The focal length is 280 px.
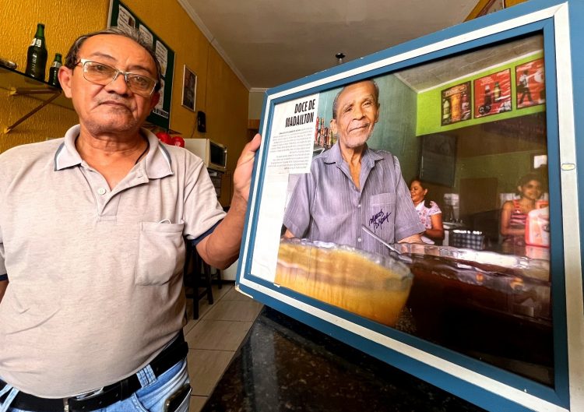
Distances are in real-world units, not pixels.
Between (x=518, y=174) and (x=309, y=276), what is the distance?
34cm

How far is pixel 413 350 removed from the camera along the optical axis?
0.38 m

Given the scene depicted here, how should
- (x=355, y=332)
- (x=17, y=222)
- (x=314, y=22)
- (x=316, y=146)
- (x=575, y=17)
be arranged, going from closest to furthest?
(x=575, y=17), (x=355, y=332), (x=316, y=146), (x=17, y=222), (x=314, y=22)

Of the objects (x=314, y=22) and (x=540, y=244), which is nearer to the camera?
(x=540, y=244)

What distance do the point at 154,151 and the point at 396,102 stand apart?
25.7 inches

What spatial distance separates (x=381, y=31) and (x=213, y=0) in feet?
5.39

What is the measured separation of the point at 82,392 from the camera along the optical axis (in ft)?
2.08

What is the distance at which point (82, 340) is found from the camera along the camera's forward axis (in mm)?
621

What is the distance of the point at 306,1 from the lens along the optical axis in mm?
2385

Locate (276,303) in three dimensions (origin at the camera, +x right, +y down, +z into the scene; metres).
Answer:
(-0.03, 0.19, 0.55)

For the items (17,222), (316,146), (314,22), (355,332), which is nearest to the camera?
(355,332)

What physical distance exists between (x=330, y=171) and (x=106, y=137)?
0.62 meters

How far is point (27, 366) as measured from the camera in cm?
62

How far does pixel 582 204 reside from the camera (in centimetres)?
27

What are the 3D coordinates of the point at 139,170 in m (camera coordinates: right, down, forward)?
(-0.39, -0.09, 0.72)

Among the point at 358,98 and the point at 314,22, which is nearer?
the point at 358,98

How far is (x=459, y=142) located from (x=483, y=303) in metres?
0.21

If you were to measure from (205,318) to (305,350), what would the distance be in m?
2.19

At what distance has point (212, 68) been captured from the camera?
125 inches

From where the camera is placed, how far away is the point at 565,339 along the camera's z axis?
0.92 feet

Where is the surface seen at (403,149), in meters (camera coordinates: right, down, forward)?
(0.17, -0.08, 0.42)

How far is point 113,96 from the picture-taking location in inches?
26.8

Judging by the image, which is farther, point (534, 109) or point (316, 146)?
point (316, 146)
